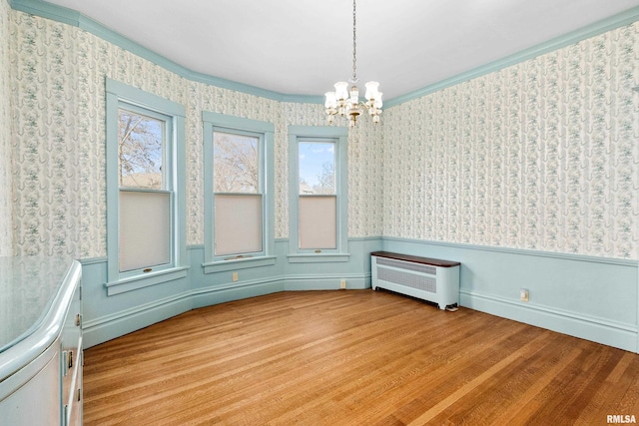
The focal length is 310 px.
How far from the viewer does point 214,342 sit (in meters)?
2.97

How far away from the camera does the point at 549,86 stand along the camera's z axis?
3275mm

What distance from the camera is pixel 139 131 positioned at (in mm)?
3432

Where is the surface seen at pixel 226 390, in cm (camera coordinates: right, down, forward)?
(-66, 125, 219)

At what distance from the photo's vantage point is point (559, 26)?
2.97 meters

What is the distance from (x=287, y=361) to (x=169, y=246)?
2.12 meters

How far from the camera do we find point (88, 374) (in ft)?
7.81

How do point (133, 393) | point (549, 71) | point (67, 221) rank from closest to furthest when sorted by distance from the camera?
point (133, 393) < point (67, 221) < point (549, 71)

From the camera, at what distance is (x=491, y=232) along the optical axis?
3791mm

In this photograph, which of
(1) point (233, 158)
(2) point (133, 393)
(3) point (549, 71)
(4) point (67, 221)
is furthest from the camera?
(1) point (233, 158)

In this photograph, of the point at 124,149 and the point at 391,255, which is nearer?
the point at 124,149

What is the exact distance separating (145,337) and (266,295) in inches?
68.2

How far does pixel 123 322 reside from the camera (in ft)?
10.4

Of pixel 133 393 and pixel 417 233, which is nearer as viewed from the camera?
pixel 133 393

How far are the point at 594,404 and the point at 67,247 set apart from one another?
13.8ft

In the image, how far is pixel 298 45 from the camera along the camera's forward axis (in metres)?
3.29

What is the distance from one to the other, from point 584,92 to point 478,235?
5.94 feet

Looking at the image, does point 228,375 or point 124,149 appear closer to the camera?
point 228,375

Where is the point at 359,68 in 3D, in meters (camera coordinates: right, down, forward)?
(0.49, -1.76, 3.78)

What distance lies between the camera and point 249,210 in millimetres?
4520

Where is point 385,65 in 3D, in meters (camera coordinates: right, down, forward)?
(0.80, -1.77, 3.73)

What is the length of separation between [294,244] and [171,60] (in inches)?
113

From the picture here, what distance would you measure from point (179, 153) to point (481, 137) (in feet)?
12.2
